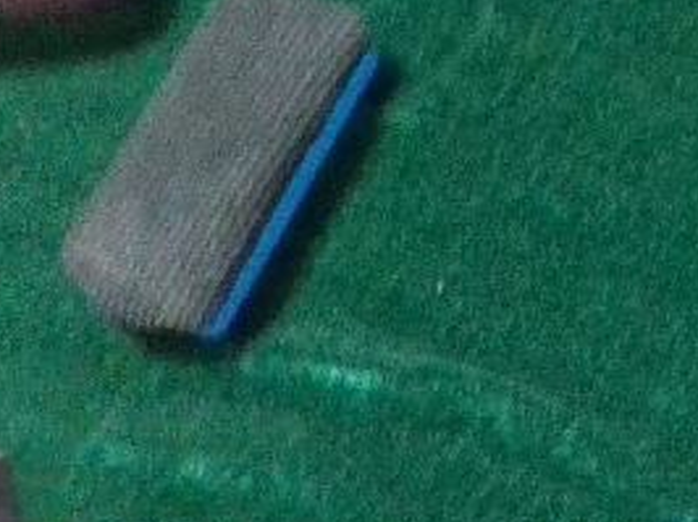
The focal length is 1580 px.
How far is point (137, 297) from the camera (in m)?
0.49
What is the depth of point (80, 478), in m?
0.50
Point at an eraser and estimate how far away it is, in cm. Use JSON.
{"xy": [224, 153], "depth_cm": 49.7}
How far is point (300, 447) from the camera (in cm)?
49.5
